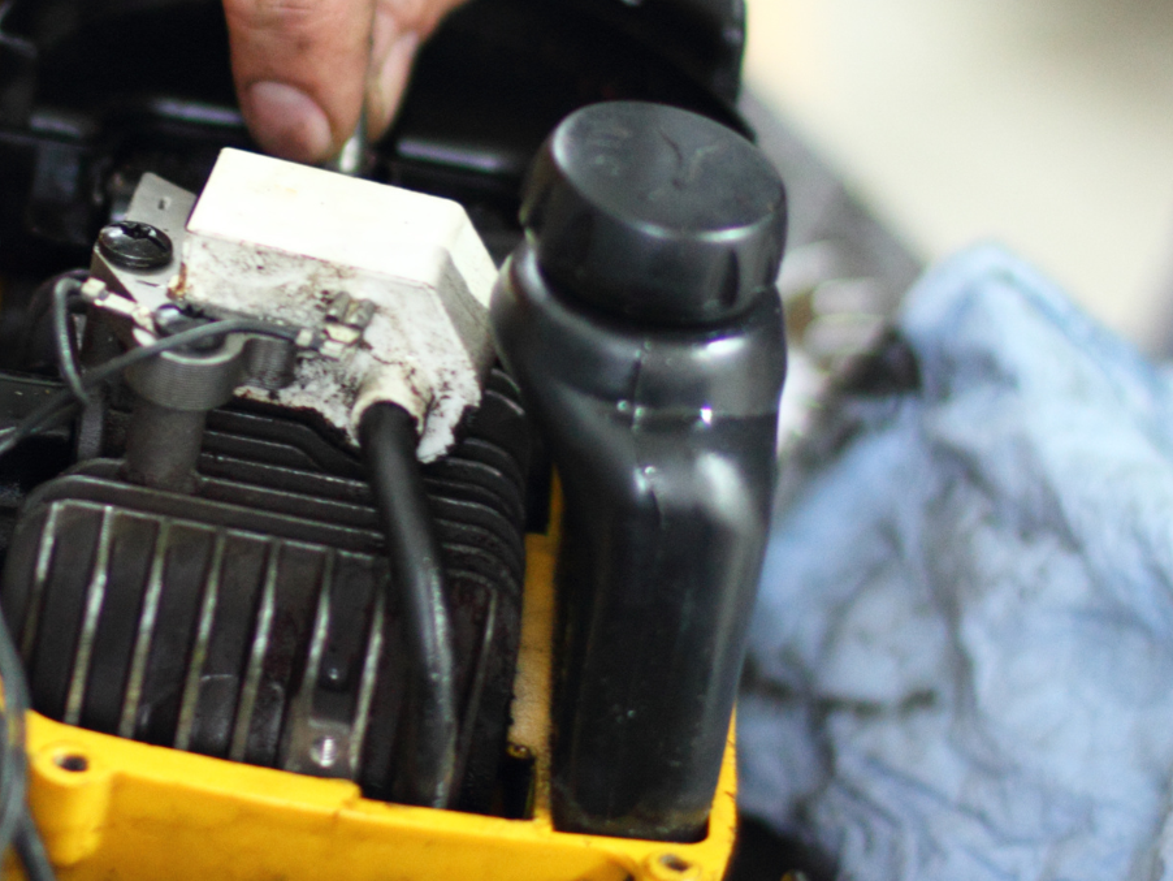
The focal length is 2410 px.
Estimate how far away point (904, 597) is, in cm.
39.8
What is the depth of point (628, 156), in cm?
29.3
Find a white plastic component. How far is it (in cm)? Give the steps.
Pixel: (347, 286)
Edge pixels: (203, 186), (477, 376)
Size in pixels = sqrt((477 - 203)^2 + (376 - 186)^2) = 333 px
Real size ≈ 4.2 cm
Distance from the camera = focal length * real size / size in pixels = 2410 * 4.2 / 333 = 30.4 cm
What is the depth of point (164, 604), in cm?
30.1
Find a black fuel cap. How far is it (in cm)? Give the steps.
Pixel: (656, 214)
Edge pixels: (531, 177), (780, 251)
Size in pixels = sqrt((780 - 531)^2 + (251 - 177)^2) = 260 px
Real size ≈ 3.1 cm
Distance from the camera = focal length * real size / size in pixels = 2410 * 3.1 / 260 = 28.7 cm
